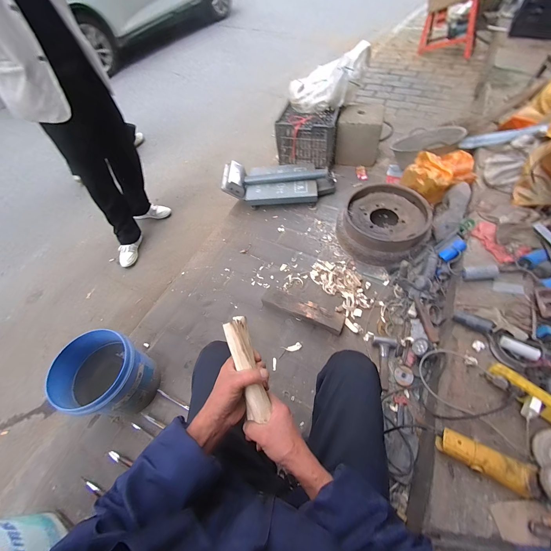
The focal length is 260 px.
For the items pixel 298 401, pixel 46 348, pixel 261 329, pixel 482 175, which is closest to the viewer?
pixel 298 401

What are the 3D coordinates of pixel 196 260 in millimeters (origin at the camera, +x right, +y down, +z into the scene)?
(-434, -83, 1437)

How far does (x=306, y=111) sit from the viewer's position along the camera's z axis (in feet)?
5.39

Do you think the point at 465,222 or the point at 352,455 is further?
the point at 465,222

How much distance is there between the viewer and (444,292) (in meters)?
1.15

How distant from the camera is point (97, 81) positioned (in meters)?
1.26

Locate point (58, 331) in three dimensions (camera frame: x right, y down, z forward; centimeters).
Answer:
(-128.4, 33.4, 155.0)

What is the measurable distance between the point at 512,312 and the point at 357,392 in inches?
28.66

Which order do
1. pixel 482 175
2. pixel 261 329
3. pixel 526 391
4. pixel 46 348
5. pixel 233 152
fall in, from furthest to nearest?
pixel 233 152
pixel 46 348
pixel 482 175
pixel 261 329
pixel 526 391

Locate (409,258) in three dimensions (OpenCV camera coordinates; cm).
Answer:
(62.8, -8.0, 122.3)

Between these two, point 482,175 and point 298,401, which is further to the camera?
point 482,175

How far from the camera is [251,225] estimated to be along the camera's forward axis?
5.004ft

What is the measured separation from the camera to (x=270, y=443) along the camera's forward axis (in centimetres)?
42.6

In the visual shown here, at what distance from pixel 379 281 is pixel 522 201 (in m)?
0.72

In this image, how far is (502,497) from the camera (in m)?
0.65

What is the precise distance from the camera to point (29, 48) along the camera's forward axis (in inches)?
38.44

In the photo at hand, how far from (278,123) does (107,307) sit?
152.0 centimetres

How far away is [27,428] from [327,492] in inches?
64.78

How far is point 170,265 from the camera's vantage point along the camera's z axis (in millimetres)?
1631

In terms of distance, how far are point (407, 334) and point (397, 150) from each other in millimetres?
1253

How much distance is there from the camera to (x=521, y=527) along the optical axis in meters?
0.61

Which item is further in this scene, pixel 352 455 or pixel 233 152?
pixel 233 152

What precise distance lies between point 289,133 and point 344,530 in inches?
68.46
